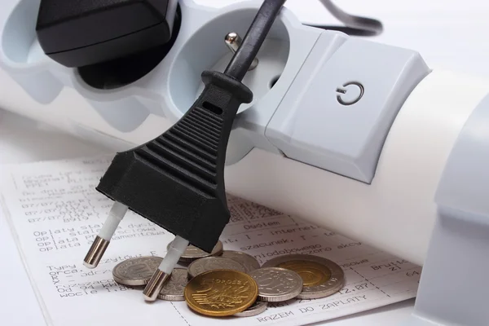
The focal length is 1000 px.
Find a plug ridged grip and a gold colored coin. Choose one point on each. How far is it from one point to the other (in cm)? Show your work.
Plug ridged grip: pixel (183, 167), depth ≈ 24.8 cm
Gold colored coin: pixel (221, 292), depth ≈ 25.1 cm
Difference in the image plane ≈ 3.3 cm
Depth difference = 25.1 − 24.8 = 0.3 cm
Straight-line distance = √(difference in the image plane² + depth difference²) = √(3.3² + 0.3²) = 3.3 cm
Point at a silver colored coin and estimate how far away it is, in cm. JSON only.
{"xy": [312, 274], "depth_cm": 26.5}
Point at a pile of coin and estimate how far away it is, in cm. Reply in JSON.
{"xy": [236, 280], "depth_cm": 25.5}
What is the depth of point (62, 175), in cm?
33.0
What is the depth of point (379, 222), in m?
0.25
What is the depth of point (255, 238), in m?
0.29
